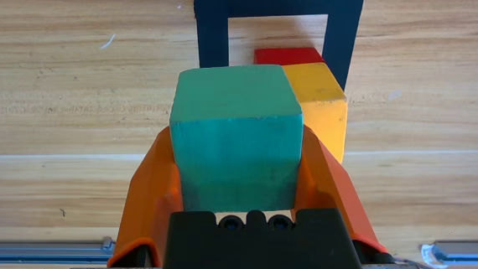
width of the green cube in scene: 0.042 metres.
